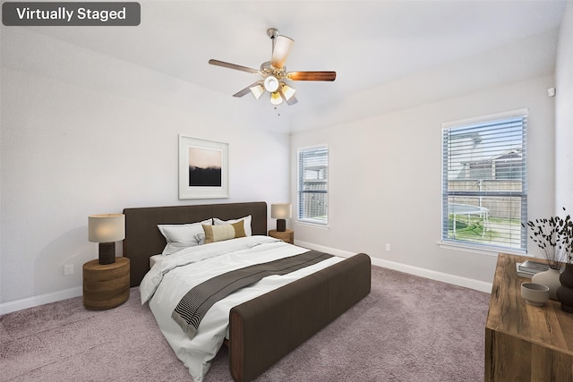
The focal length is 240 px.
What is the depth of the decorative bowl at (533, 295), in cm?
126.6
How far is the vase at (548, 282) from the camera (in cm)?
138.5
